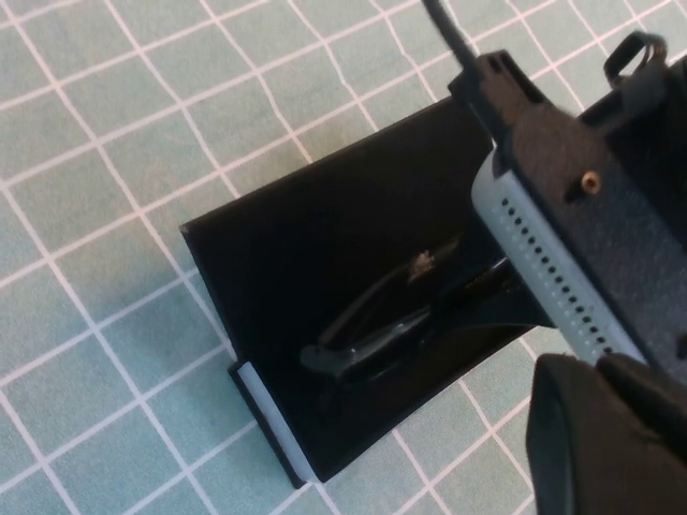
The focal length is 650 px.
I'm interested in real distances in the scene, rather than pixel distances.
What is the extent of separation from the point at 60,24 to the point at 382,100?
0.178m

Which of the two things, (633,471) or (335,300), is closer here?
(633,471)

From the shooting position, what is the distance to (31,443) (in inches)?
11.23

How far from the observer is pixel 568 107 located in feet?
1.414

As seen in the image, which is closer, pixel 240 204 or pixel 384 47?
pixel 240 204

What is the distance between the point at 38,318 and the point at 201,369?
77mm

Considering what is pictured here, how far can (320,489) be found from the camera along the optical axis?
31.7 centimetres

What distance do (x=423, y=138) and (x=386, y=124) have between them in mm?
74

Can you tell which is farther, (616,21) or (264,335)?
(616,21)

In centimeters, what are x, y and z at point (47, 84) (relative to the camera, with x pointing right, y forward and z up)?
(-14.6, 32.9, 9.4)

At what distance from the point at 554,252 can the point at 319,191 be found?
130 millimetres

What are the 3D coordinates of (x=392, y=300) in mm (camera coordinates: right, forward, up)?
(24, 301, -13)

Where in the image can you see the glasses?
[371,333]

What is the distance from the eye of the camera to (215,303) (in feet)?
0.910

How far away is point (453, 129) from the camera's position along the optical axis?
1.059 ft

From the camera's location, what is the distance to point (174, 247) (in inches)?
12.85

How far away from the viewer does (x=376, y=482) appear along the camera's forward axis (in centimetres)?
32.6

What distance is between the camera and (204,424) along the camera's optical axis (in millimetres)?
308
